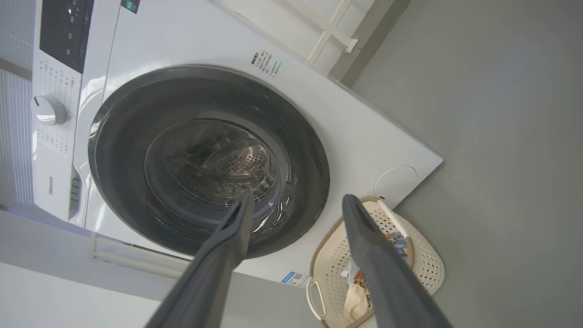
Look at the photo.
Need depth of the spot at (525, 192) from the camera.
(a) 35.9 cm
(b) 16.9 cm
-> (a) 35.9 cm
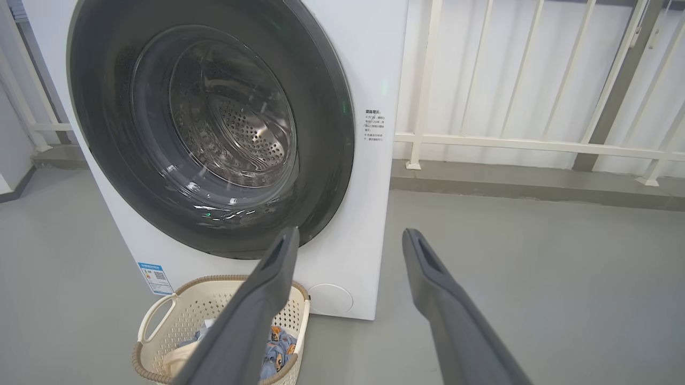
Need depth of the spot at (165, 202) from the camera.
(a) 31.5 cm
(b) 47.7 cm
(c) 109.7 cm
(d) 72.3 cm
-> (b) 47.7 cm
